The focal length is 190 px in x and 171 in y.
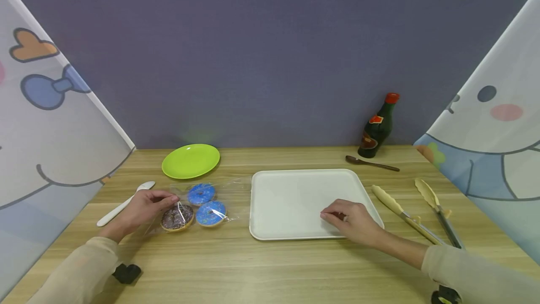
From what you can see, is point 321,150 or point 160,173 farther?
point 321,150

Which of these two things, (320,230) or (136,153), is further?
(136,153)

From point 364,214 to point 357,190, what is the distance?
0.477ft

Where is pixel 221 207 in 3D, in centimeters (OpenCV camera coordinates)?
(-12.0, 14.7, 45.5)

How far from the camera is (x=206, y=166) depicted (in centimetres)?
57.9

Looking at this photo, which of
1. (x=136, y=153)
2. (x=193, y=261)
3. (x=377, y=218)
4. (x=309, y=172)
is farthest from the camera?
(x=136, y=153)

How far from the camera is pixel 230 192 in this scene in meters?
0.509

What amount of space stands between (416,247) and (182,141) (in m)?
0.700

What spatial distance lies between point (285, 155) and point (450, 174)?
494mm

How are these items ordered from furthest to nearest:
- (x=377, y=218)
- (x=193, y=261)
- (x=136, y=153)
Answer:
(x=136, y=153), (x=377, y=218), (x=193, y=261)

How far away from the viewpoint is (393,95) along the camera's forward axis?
1.664ft

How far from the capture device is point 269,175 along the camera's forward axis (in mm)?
547

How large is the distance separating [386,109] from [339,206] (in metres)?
0.344

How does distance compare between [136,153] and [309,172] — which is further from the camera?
[136,153]

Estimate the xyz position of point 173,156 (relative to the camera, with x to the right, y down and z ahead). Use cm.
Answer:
(-30.2, 1.7, 58.2)

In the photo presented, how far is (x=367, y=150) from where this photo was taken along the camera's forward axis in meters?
0.624

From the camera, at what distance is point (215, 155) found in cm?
61.0

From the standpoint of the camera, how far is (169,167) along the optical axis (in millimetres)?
565

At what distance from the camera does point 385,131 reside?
56.1cm

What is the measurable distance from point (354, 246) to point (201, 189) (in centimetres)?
38.6

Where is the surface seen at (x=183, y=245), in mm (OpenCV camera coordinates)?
(-191, 223, 411)

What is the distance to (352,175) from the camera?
540mm

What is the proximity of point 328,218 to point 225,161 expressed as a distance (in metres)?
0.369
